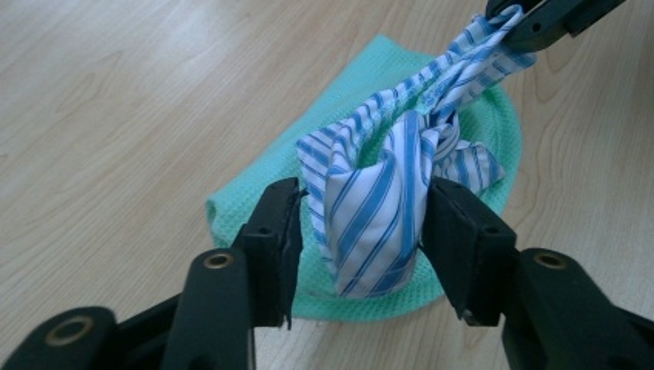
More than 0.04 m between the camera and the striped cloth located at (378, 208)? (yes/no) Yes
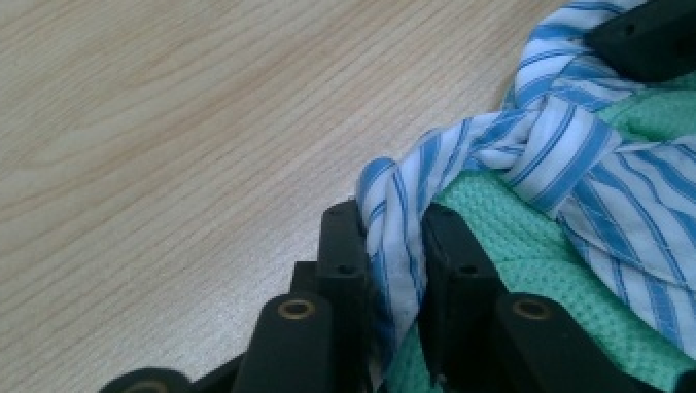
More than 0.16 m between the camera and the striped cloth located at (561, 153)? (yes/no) No
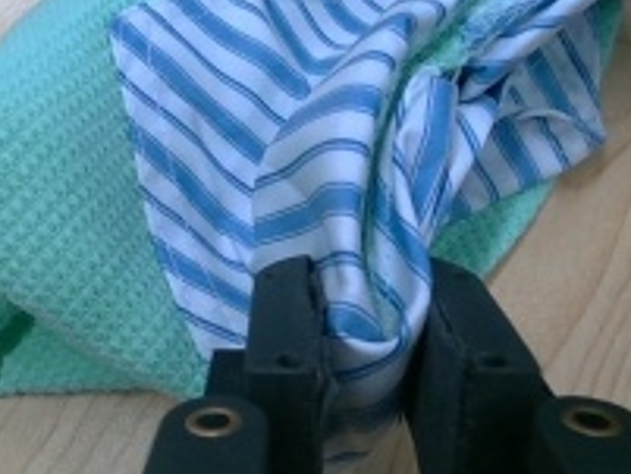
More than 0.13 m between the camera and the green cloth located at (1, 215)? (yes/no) No
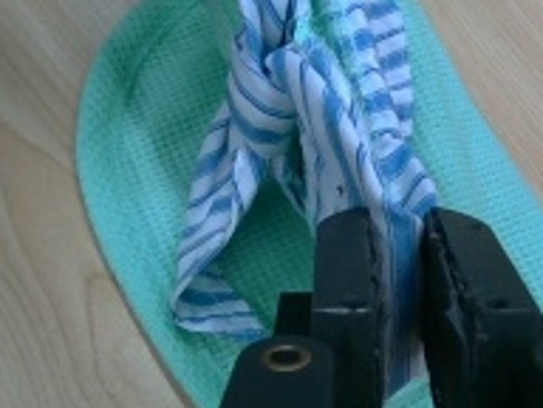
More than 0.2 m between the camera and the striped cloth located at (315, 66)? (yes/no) No
